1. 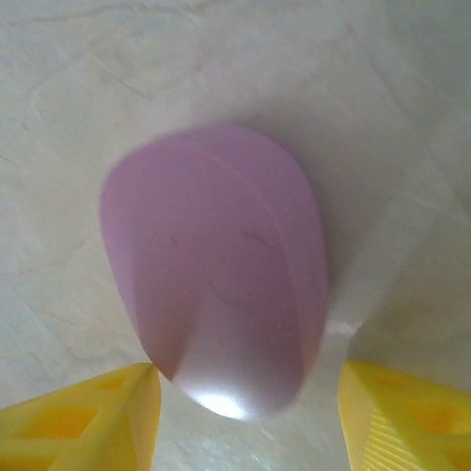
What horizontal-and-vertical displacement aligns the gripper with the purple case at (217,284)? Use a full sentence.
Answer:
For a straight-on approach to the purple case at (217,284), shift the end effector 0.5 centimeters to the left and 3.7 centimeters up.
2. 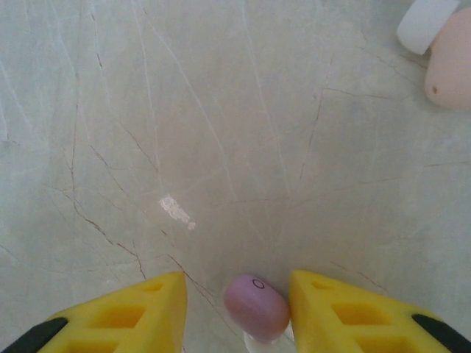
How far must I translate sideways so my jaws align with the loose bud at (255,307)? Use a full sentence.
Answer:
The TCP must translate sideways to align with the loose bud at (255,307), by 0.6 centimeters to the right.
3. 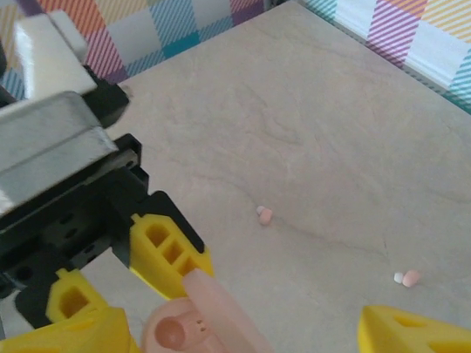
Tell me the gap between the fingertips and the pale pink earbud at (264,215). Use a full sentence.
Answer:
Measured from the fingertips, the pale pink earbud at (264,215) is 35.9 centimeters away.
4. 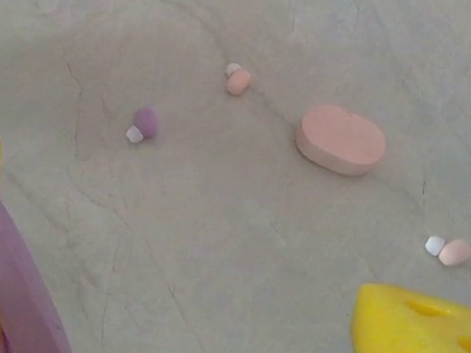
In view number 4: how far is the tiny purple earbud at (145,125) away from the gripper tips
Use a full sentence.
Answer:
Measured at the fingertips, my distance to the tiny purple earbud at (145,125) is 26.9 centimeters.
